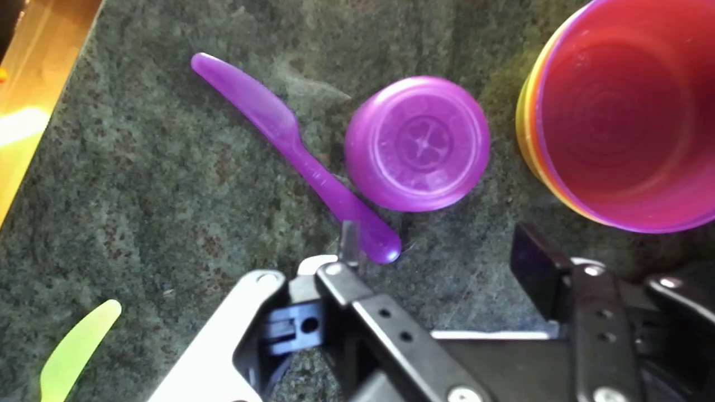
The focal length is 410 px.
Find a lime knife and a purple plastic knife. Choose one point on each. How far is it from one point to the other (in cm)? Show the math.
Lime knife: pixel (73, 352), depth ≈ 26.7 cm
Purple plastic knife: pixel (257, 102), depth ≈ 25.1 cm
Difference across the image ≈ 20.1 cm
Depth difference = 26.7 - 25.1 = 1.6 cm
Straight-line distance = sqrt(difference across the image^2 + depth difference^2) = sqrt(20.1^2 + 1.6^2) = 20.2 cm
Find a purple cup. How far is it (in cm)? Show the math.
Location: (418, 130)
Edges: (416, 76), (416, 211)
Size in pixels = 211 - 76 = 135 px
Physical size ≈ 5.7 cm
Distance from the camera = focal length * physical size / size in pixels = 410 * 5.7 / 135 = 17.3 cm
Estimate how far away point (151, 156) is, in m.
0.256
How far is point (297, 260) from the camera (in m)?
0.262
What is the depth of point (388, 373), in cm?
7.9
